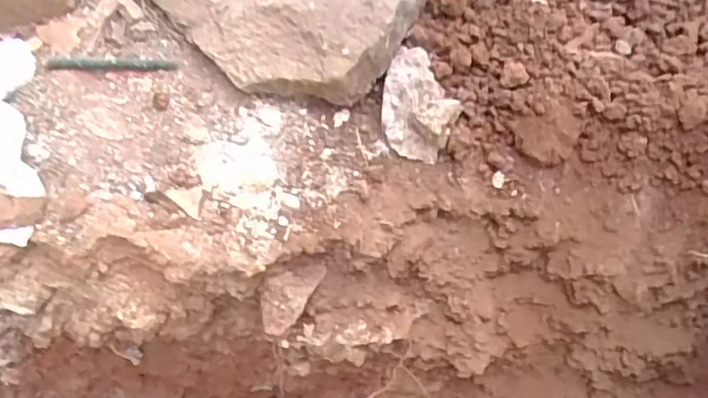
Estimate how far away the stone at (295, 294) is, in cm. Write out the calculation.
Edges: (314, 264), (270, 335)
True size ≈ 5.6 cm
Size in the image = √((314 - 270)² + (335 - 264)²) = 84 px
Focal length ≈ 630 px
Distance = focal length · true size / size in the image = 630 · 5.6 / 84 = 42.0 cm
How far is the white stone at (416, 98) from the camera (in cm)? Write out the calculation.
Edges: (421, 48), (422, 162)
True size ≈ 8.0 cm
Size in the image = √((422 - 421)² + (162 - 48)²) = 114 px
Distance = focal length · true size / size in the image = 630 · 8.0 / 114 = 44.2 cm
